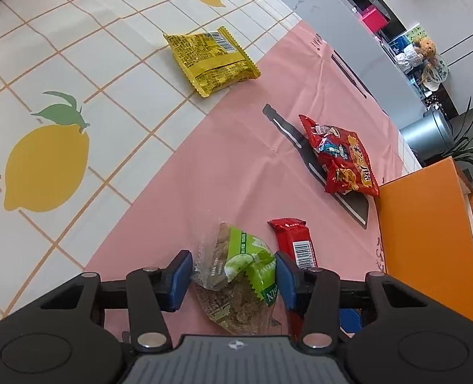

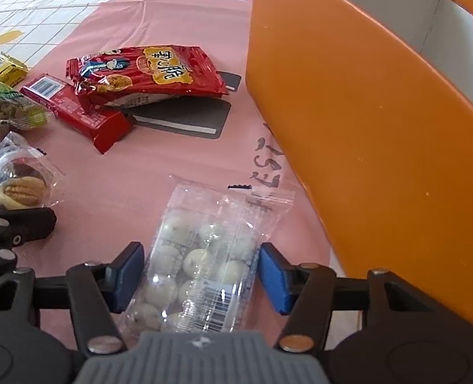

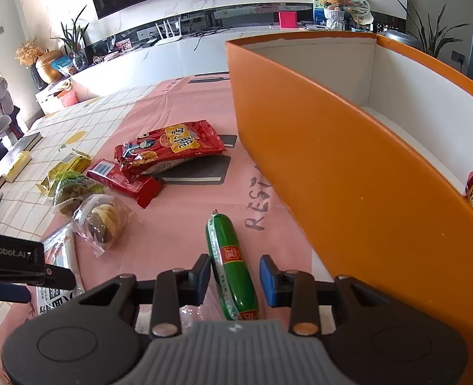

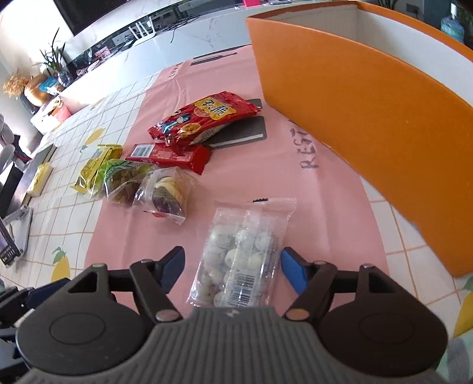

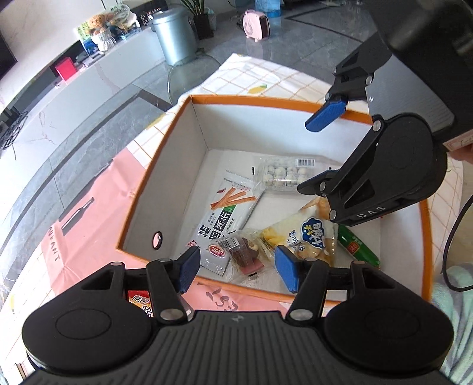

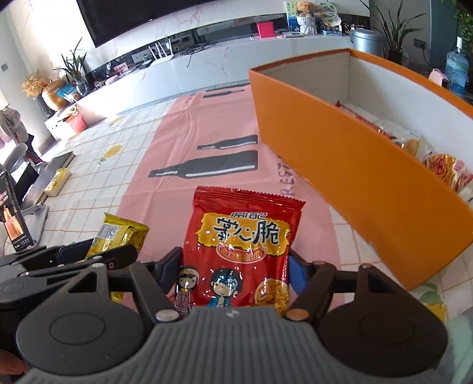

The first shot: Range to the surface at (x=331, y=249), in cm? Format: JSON {"estimate_cm": 25.0}
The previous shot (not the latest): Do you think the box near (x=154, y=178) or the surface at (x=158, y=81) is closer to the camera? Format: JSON {"estimate": "box near (x=154, y=178)"}
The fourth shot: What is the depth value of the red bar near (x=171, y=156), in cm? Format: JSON {"estimate_cm": 23.2}
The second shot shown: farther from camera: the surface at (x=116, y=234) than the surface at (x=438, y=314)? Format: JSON {"estimate": true}
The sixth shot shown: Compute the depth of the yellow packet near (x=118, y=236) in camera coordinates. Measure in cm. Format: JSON {"estimate_cm": 18.2}
